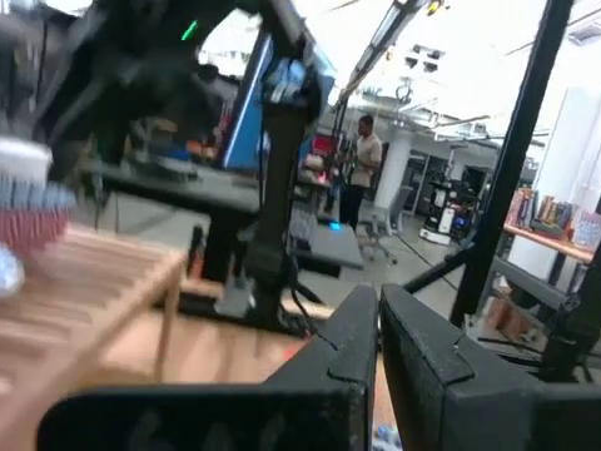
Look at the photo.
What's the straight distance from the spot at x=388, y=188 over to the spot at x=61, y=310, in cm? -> approximately 486.4 centimeters
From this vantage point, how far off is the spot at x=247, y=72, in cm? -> approximately 96.2 centimeters
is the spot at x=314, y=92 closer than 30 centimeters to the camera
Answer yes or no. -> no
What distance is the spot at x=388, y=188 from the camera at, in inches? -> approximately 195.7 inches
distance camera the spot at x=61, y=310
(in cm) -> approximately 30.8 centimeters
